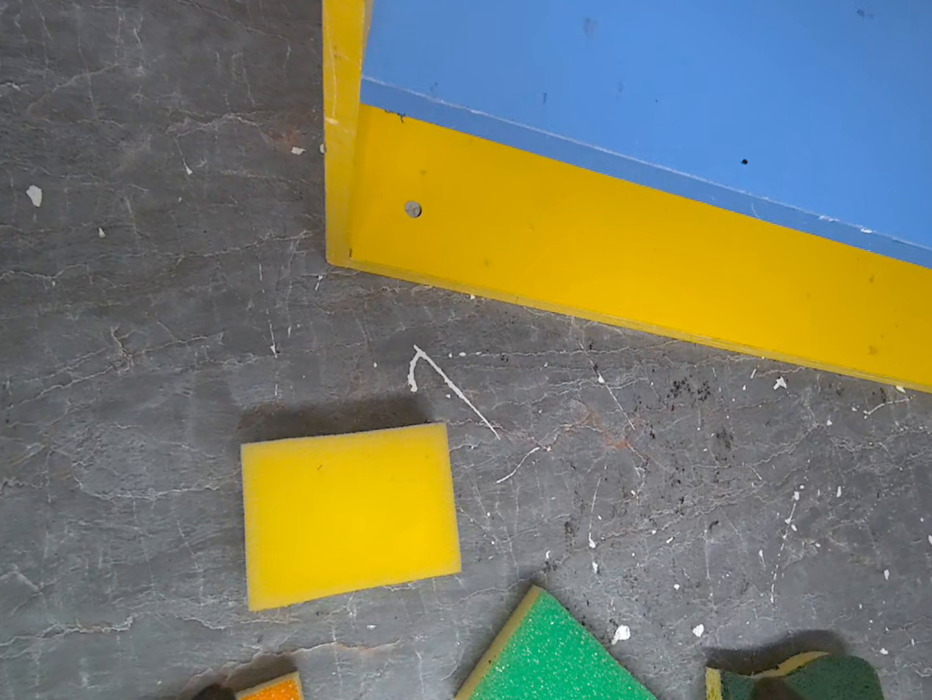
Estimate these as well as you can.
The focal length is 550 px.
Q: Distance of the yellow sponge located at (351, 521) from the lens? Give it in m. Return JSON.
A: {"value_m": 0.264}
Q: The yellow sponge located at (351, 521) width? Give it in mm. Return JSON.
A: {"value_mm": 97}
